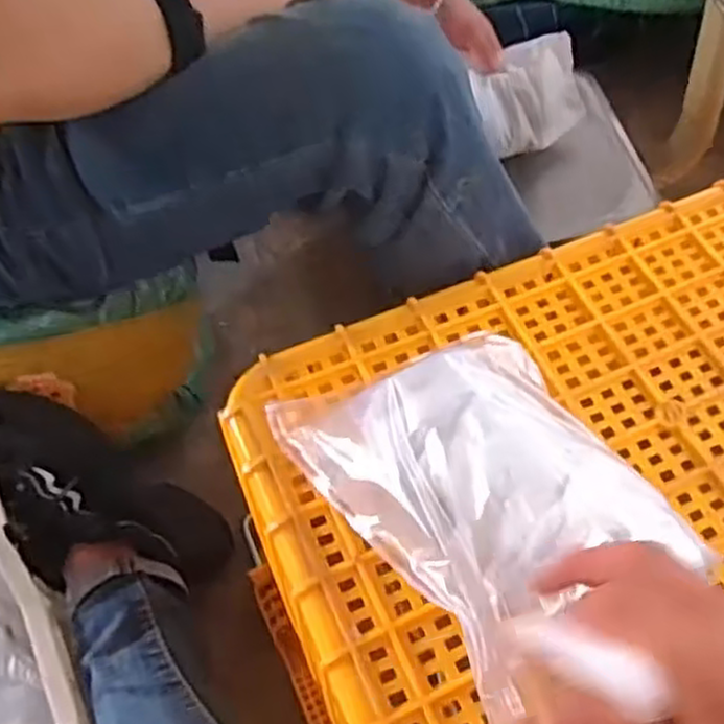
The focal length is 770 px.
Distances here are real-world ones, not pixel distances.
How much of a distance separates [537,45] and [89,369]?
0.589 metres

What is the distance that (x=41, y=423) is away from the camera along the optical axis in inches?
28.37

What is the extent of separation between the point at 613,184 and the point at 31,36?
60.0 cm

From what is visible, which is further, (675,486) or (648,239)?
(648,239)

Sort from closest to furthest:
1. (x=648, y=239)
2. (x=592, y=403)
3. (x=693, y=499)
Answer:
(x=693, y=499), (x=592, y=403), (x=648, y=239)

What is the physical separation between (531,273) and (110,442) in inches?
16.60

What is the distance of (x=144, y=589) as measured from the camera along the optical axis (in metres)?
0.632

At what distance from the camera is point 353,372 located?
526 millimetres

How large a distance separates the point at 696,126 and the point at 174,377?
2.155 ft

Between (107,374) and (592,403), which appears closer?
(592,403)

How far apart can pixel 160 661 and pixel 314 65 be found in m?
0.432

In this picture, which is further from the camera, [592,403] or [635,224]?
[635,224]

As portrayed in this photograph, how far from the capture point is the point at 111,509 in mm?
748

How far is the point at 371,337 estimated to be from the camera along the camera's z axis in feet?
1.763

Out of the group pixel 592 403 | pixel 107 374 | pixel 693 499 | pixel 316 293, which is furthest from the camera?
pixel 316 293

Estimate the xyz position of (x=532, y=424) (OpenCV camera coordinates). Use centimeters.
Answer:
(9.1, 3.3, 39.8)

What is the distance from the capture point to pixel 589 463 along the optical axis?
1.245 feet

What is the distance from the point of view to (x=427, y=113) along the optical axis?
18.64 inches

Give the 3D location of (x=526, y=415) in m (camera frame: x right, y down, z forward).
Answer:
(0.088, 0.029, 0.403)

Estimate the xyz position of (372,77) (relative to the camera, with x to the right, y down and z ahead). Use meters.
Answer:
(0.010, -0.164, 0.473)

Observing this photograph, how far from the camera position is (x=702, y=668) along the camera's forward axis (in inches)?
8.75

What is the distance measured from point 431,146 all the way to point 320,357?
6.04 inches

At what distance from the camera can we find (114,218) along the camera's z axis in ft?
1.884
